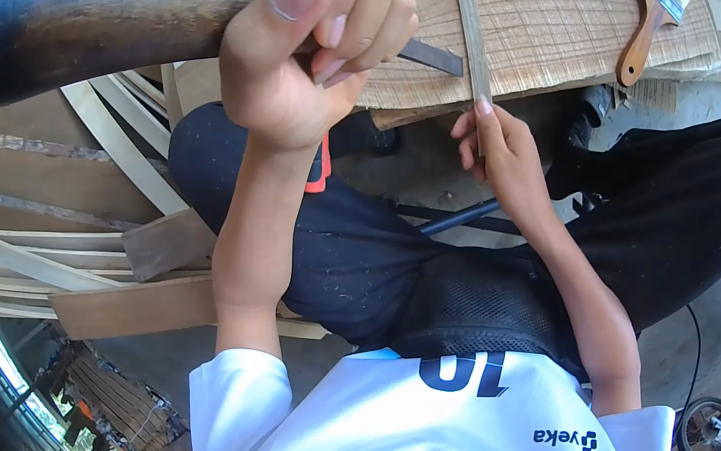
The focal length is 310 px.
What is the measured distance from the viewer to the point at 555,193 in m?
0.492

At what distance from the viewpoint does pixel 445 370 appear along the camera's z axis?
0.748 feet

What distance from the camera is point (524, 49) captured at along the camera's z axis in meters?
0.221

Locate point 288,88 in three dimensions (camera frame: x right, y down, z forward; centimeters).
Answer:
(-2.6, -4.8, 9.8)

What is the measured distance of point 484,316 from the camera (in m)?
0.270

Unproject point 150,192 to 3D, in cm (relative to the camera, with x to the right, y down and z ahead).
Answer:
(-50.4, -7.2, 59.9)

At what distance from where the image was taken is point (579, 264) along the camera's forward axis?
0.217 meters

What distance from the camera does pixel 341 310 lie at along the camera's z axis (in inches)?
13.64

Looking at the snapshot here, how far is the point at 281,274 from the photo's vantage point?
0.288 m

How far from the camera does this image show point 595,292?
0.213 meters

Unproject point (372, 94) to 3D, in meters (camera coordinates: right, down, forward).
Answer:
(0.010, -0.126, 0.275)

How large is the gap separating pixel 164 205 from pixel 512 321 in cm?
75.3

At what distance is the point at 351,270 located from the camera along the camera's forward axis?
12.89 inches

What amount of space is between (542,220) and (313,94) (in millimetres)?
207

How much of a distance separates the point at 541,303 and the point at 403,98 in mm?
271
